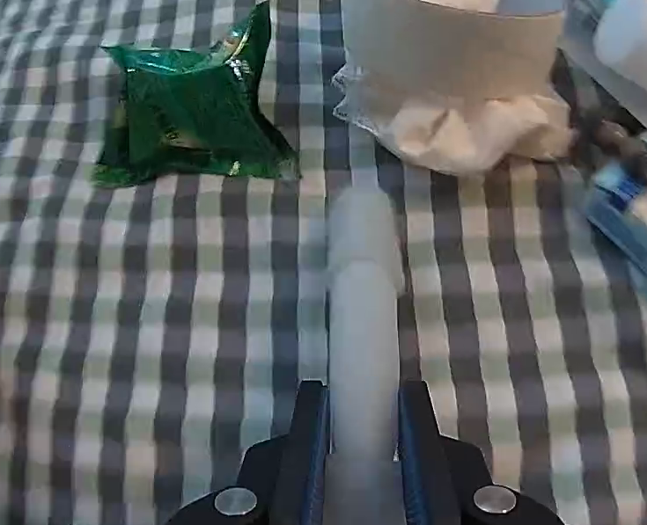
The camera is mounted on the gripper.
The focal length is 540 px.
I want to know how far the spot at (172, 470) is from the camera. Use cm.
15.3 centimetres

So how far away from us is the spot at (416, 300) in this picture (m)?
0.169 metres

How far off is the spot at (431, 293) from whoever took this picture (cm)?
17.0 centimetres

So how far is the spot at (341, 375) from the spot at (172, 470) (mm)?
68 millimetres

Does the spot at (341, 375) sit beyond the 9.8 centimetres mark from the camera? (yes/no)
Yes

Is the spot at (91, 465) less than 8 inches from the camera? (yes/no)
Yes

